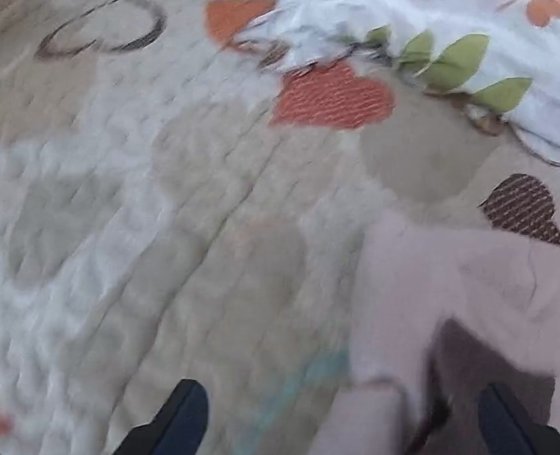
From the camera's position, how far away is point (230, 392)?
0.509 ft

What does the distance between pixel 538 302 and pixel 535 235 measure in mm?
59

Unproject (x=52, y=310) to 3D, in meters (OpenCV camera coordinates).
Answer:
(-0.101, 0.033, 0.156)

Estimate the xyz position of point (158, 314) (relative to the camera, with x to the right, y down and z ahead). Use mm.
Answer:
(-53, 36, 168)

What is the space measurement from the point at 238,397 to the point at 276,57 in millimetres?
232

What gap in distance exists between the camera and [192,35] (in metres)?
0.296

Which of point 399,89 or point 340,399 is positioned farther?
point 399,89

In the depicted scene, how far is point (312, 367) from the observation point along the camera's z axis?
167 mm

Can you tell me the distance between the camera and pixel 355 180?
23.3cm

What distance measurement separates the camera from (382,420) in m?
0.134

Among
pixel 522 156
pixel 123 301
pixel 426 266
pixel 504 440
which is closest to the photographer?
pixel 504 440

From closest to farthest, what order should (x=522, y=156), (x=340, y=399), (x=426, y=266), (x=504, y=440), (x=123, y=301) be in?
(x=504, y=440) → (x=340, y=399) → (x=123, y=301) → (x=426, y=266) → (x=522, y=156)

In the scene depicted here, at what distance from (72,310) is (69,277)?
1.7cm

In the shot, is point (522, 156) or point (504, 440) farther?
point (522, 156)

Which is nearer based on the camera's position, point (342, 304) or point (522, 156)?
point (342, 304)

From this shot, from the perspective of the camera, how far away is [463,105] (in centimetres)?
28.9

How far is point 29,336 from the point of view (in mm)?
148

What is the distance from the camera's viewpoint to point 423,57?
11.10 inches

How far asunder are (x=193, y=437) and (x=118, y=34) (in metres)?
0.309

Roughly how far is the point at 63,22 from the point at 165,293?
11.29 inches

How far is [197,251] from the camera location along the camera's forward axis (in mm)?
189

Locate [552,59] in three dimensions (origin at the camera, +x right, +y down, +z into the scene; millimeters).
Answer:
(200, -138, 242)

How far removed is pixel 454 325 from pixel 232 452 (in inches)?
4.42
